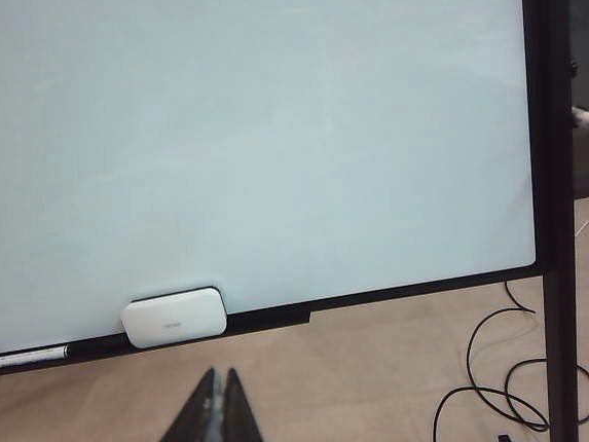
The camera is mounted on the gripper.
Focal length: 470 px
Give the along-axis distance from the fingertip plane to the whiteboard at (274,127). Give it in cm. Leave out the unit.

42.1

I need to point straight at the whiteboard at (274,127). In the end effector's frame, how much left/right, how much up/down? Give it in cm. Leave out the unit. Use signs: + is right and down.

(1.0, 12.8)

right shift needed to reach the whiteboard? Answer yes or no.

Yes.

